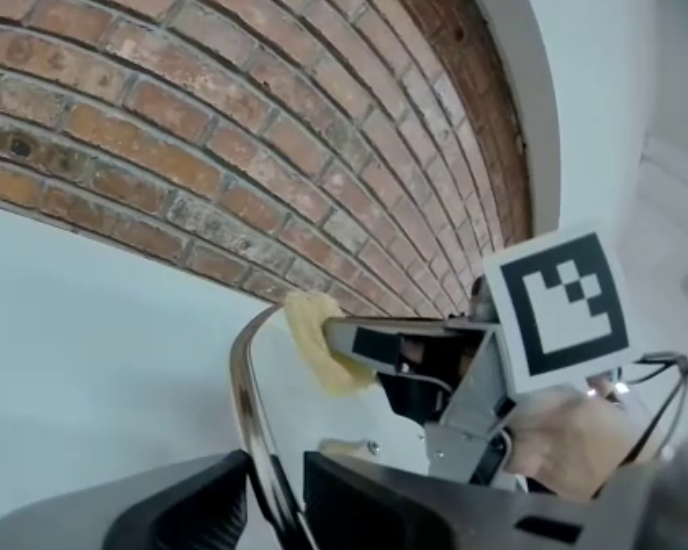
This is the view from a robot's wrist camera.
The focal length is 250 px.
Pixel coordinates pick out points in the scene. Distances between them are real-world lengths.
The vector from the spot at column 71, row 161 to the spot at column 264, row 144 has a length of 27.4 cm.
Compared with the spot at column 338, row 473, the spot at column 205, row 156 is farther from the lens by 24.3 cm.
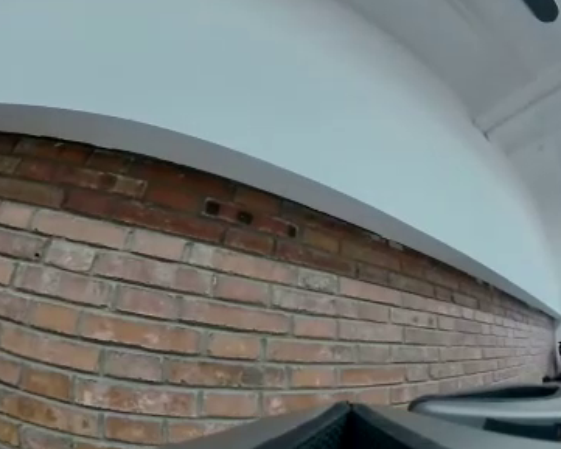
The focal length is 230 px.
The vector from the spot at column 196, row 146 to the spot at column 226, row 129 has a length of 6.7 cm.
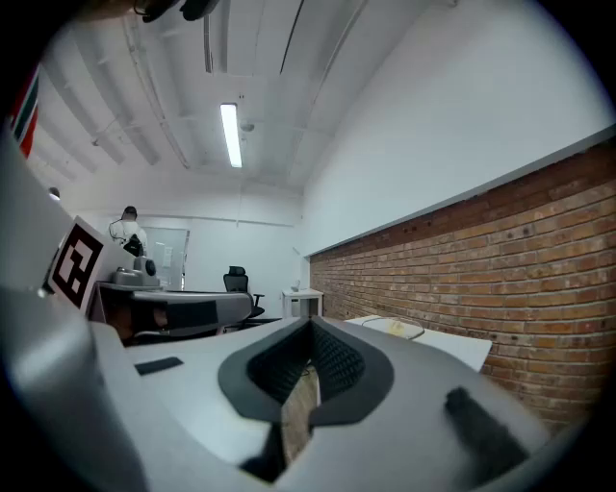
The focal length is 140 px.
The vector from the spot at column 303, row 220 to the spot at column 378, row 314 has a length of 247.0 cm.
